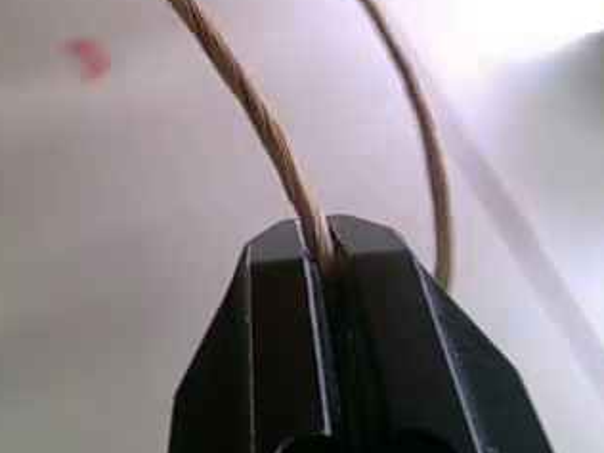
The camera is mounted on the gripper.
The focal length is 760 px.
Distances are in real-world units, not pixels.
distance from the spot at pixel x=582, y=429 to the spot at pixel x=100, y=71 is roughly 7.5in
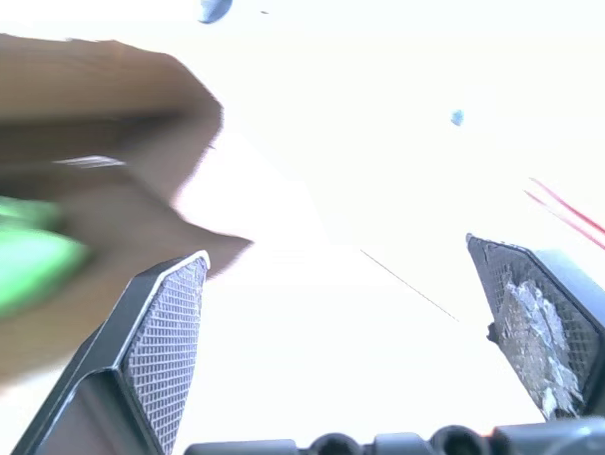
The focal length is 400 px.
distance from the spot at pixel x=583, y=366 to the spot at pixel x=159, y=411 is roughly 2.8in
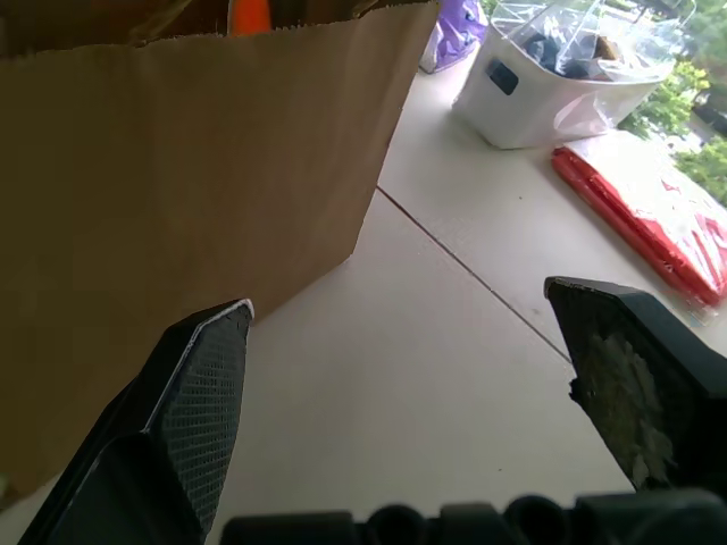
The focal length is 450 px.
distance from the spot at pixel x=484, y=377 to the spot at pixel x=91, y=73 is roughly 10.1in
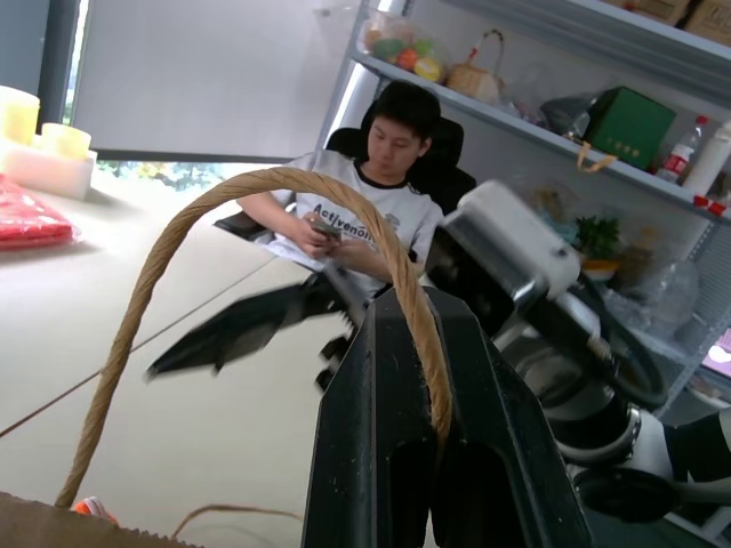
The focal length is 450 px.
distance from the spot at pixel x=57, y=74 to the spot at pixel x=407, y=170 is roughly 31.7in
